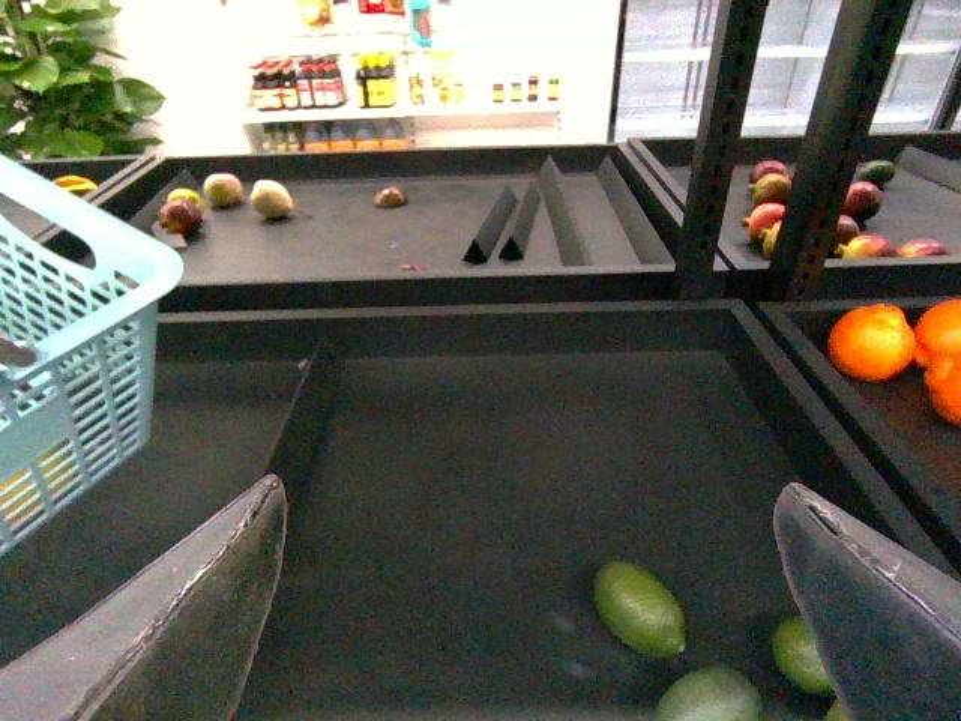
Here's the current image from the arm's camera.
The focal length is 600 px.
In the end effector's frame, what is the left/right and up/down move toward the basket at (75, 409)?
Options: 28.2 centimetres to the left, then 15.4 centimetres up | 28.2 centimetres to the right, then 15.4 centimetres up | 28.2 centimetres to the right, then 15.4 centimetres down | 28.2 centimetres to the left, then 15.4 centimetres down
28.2 centimetres to the left, then 15.4 centimetres down
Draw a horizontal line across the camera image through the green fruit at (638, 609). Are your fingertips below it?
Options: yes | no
no
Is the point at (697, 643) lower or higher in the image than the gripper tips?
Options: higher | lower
lower
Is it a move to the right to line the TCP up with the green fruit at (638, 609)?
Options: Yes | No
Yes
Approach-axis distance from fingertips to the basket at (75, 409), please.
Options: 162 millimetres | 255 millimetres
255 millimetres
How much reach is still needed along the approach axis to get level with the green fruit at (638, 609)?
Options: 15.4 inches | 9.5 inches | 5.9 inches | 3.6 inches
9.5 inches
